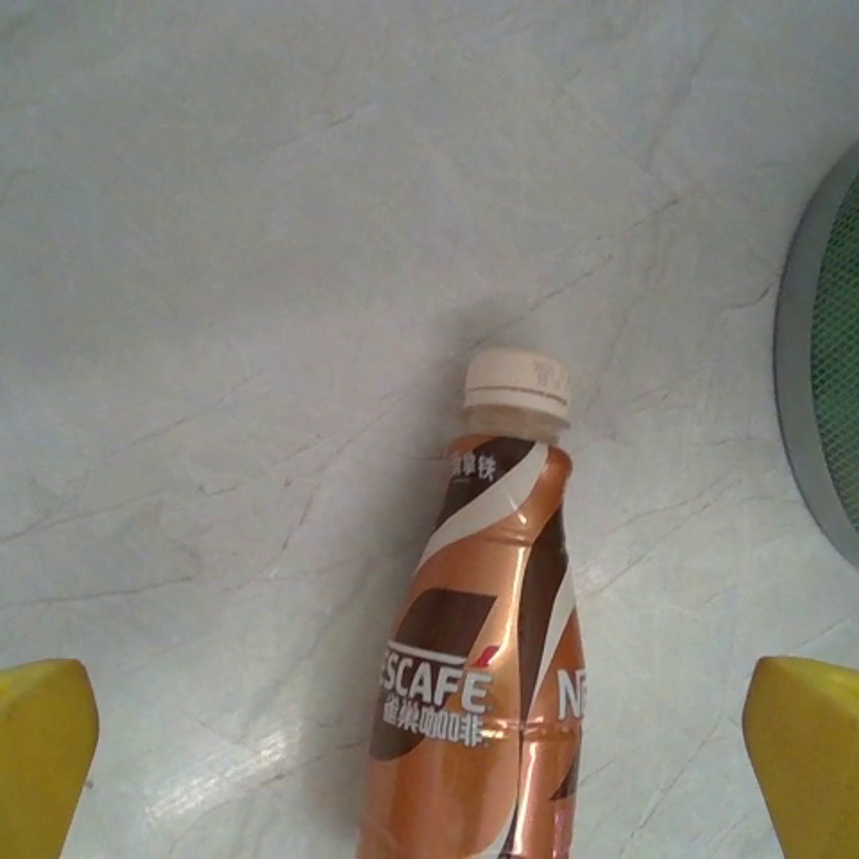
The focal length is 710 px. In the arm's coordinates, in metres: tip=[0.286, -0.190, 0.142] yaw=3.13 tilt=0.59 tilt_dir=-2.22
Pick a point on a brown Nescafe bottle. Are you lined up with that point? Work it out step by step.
Brown Nescafe bottle: pixel (478, 725)
Spot straight below the gripper: (263, 558)
Offset right in the picture ≈ 0.044 m
Offset up in the picture ≈ -0.036 m
Picture right, in the arm's axes = (cos(yaw), sin(yaw)) = (cos(3.13), sin(3.13)) = (-1.000, 0.012)
Picture up, in the arm's axes = (-sin(yaw), cos(yaw)) = (-0.012, -1.000)
Move = offset right * picture right + offset up * picture up = 0.044 * (-1.000, 0.012) + (-0.036) * (-0.012, -1.000) = (-0.044, 0.037) m
New position = tip + move = (0.286, -0.190) + (-0.044, 0.037) = (0.242, -0.153) m
Length of the move = sqrt((-0.044)^2 + 0.037^2) = 0.057 m
Lined up (within 0.02 m)? 0.057 >= 0.02, so no
